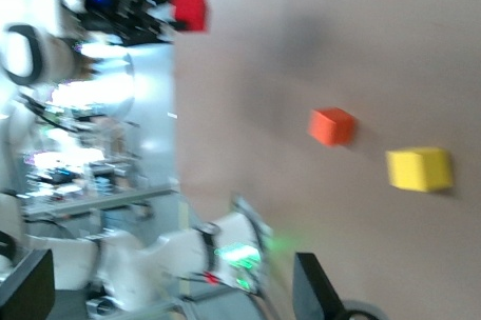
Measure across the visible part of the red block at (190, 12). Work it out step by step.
Real size ≈ 5.6 cm
Edges: (173, 12), (208, 12)
Size in pixels = 208 − 173 = 35 px
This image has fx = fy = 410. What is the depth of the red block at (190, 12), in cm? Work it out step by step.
Distance from the camera = focal length × real size / size in pixels = 410 × 5.6 / 35 = 65.6 cm
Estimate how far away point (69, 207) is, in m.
1.684
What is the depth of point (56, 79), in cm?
58.4
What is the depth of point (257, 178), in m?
1.070
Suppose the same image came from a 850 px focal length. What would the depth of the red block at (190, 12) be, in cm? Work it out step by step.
Distance from the camera = focal length × real size / size in pixels = 850 × 5.6 / 35 = 136.0 cm
